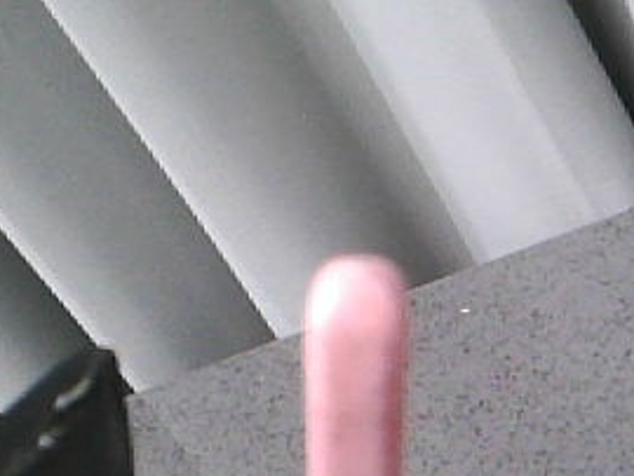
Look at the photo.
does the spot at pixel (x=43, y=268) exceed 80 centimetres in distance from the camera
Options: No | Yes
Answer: No
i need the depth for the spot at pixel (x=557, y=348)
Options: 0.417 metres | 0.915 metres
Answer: 0.417 metres
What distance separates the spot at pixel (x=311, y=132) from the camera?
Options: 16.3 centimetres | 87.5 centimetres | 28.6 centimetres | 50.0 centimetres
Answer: 50.0 centimetres
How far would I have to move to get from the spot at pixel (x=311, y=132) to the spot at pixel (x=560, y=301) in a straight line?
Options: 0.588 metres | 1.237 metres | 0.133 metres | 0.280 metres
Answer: 0.133 metres
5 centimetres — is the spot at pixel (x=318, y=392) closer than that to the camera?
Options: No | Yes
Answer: No
